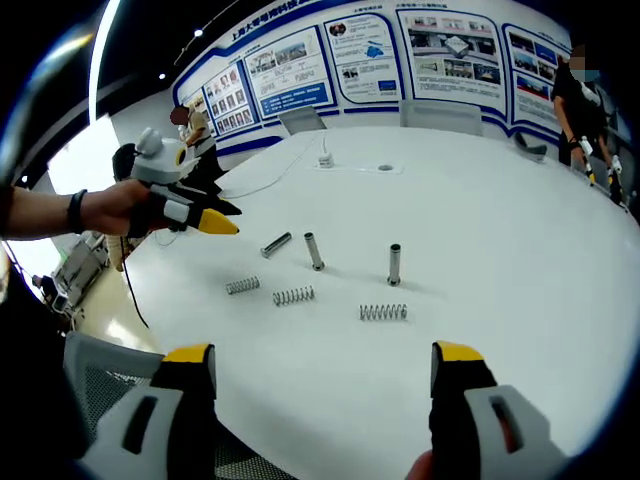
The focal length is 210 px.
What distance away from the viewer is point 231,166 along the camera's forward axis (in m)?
3.405

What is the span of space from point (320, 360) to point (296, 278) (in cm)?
12.3

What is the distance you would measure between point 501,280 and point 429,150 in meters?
0.527

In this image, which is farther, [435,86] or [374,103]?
[374,103]

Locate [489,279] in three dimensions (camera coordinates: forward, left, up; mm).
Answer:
(210, -216, -42)

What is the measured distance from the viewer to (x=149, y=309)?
29.3cm

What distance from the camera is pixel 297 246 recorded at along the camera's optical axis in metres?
0.340

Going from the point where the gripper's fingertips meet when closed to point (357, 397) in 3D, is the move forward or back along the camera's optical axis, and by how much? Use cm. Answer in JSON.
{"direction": "forward", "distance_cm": 3.2}

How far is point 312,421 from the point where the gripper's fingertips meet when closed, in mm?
102

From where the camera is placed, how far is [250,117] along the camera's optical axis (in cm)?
250.7

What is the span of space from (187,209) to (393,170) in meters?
0.463

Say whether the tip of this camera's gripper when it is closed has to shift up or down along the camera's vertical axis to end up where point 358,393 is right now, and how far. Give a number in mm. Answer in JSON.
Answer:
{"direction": "down", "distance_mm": 74}

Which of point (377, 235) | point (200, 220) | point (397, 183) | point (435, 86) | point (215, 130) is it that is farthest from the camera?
point (215, 130)

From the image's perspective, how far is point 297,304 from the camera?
0.835 ft

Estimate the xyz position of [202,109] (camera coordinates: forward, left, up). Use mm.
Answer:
(2695, 2174, 2468)

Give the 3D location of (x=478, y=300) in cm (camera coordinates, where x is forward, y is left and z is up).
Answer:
(19.6, -18.4, -6.3)

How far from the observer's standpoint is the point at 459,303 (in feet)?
0.663

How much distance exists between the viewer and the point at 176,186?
24.6 cm

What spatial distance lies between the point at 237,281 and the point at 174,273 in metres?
0.189

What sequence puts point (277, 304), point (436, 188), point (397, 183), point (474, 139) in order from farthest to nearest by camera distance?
point (474, 139), point (397, 183), point (436, 188), point (277, 304)

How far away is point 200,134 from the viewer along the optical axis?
69.10 inches

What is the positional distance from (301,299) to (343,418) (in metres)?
0.152

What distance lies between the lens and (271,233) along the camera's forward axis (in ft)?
1.257

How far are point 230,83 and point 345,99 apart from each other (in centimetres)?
184.2

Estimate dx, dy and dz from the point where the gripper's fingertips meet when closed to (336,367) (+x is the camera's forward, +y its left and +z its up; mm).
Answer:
(60, -8, -58)

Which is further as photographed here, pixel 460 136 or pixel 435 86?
pixel 435 86
